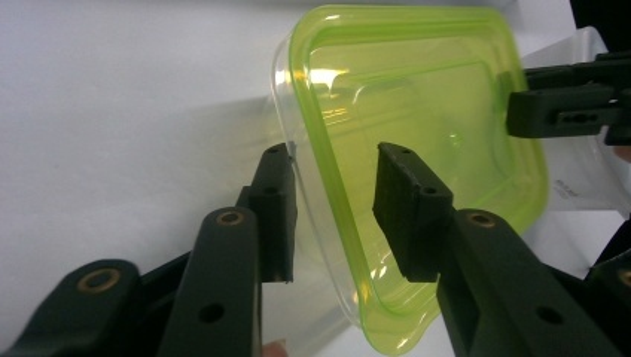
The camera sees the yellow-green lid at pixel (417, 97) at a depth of 6.1 in.
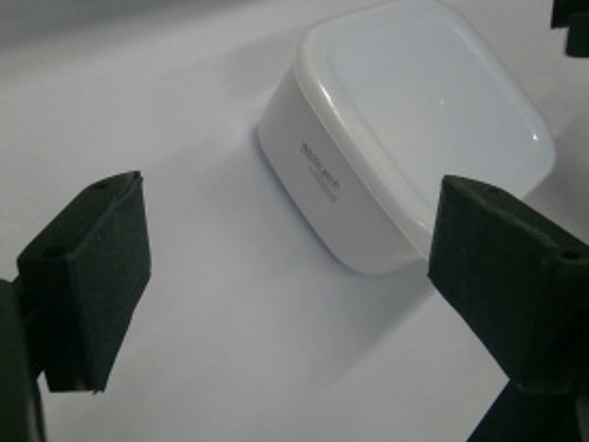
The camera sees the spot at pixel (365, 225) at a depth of 8.0 in.
